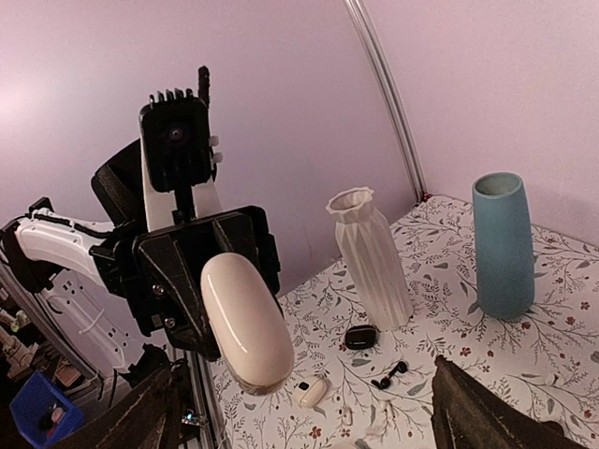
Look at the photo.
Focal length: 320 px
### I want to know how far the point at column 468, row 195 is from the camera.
701 millimeters.

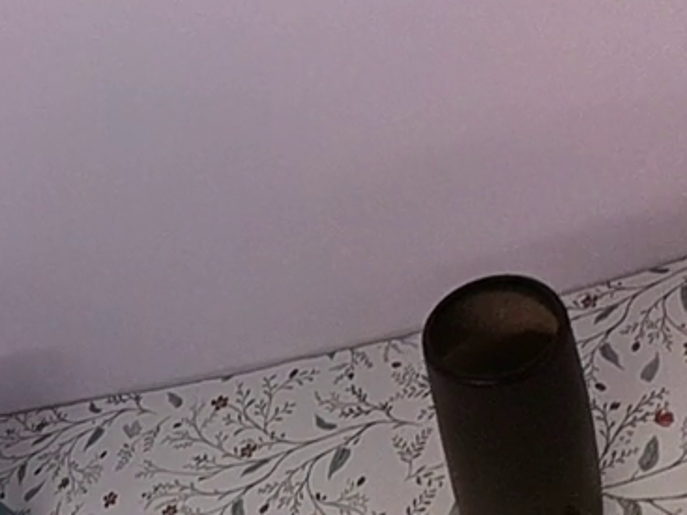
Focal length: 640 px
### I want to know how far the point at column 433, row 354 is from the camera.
297 millimeters.

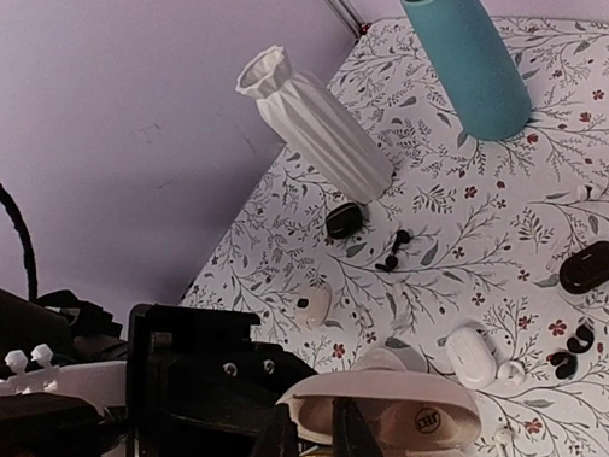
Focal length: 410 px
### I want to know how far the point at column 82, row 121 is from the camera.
594 millimeters.

